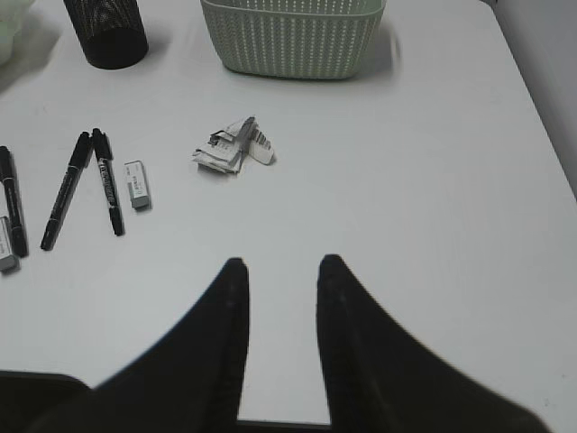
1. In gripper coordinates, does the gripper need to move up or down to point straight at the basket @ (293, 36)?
For pointing at the basket @ (293, 36), the required vertical shift in the end effector's frame is up.
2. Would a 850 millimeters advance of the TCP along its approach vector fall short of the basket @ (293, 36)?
no
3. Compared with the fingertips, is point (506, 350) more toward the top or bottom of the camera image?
Point (506, 350) is nearer the bottom of the camera image than the fingertips.
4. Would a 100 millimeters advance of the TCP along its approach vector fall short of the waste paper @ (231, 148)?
yes
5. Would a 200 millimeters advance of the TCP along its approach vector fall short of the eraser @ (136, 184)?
yes
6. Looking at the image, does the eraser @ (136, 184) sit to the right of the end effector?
no
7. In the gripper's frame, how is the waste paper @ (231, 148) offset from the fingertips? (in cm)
The gripper should go 4.7 centimeters to the left, 5.7 centimeters down and 30.9 centimeters forward.
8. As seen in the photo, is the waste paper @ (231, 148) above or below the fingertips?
In the photo, the waste paper @ (231, 148) is above the fingertips.
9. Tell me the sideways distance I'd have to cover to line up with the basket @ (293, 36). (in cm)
Approximately 1.5 centimeters to the right.
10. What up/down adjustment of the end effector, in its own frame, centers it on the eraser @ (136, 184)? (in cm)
The TCP, moving up or down in the gripper's own frame to center on the eraser @ (136, 184), needs to go 8.0 centimeters down.
